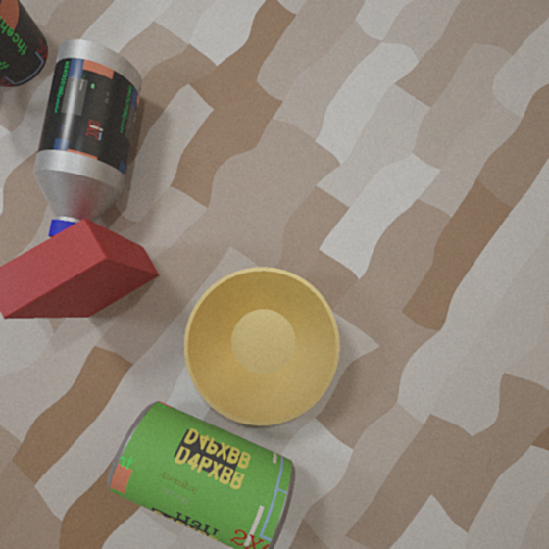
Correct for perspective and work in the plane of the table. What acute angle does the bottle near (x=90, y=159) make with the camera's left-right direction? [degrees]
83
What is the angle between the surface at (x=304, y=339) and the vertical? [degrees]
46
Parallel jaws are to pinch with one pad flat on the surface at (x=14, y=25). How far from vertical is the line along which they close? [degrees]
87
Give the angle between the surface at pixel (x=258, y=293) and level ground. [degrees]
45
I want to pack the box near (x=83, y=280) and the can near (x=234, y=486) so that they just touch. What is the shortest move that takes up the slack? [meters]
0.092
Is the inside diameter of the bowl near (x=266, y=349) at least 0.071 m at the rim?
yep
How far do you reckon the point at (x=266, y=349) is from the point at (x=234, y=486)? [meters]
0.103
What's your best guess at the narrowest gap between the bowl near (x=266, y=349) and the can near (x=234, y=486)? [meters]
0.013
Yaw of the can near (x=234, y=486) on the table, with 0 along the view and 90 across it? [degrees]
63
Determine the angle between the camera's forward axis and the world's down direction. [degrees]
6
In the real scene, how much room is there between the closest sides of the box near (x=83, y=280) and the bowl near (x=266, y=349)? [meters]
0.049
